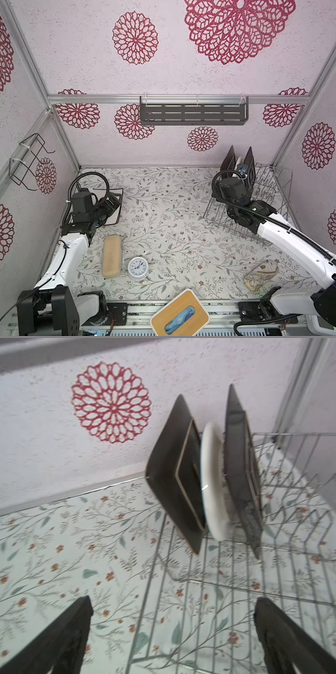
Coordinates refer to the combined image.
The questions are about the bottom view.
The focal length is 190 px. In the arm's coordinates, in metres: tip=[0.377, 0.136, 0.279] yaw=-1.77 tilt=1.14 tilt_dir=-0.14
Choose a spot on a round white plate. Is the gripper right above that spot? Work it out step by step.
Round white plate: at (211, 477)
Where the gripper would land: (197, 644)
Gap right in the picture ≈ 0.043 m
Gap up in the picture ≈ 0.167 m
Picture right, in the arm's axes = (cos(yaw), sin(yaw)) = (cos(-1.77), sin(-1.77)) = (-0.198, -0.980)
Picture up, in the arm's axes = (-sin(yaw), cos(yaw)) = (0.980, -0.198)
Move = gap right · picture right + gap up · picture up = 0.043 · (-0.198, -0.980) + 0.167 · (0.980, -0.198) = (0.155, -0.075) m
New position = tip + move = (0.377, 0.136) + (0.155, -0.075) = (0.532, 0.061) m
Distance to move = √(0.155² + (-0.075)²) = 0.172 m
Lined up (within 0.02 m)? 0.172 ≥ 0.02, so no
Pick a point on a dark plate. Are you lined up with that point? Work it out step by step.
Dark plate: at (169, 477)
Where the gripper would land: (197, 644)
Gap right in the picture ≈ -0.012 m
Gap up in the picture ≈ 0.150 m
Picture right, in the arm's axes = (cos(yaw), sin(yaw)) = (cos(-1.77), sin(-1.77)) = (-0.198, -0.980)
Picture up, in the arm's axes = (-sin(yaw), cos(yaw)) = (0.980, -0.198)
Move = gap right · picture right + gap up · picture up = -0.012 · (-0.198, -0.980) + 0.150 · (0.980, -0.198) = (0.149, -0.018) m
New position = tip + move = (0.377, 0.136) + (0.149, -0.018) = (0.526, 0.118) m
Distance to move = √(0.149² + (-0.018)²) = 0.150 m
Lined up (within 0.02 m)? 0.150 ≥ 0.02, so no
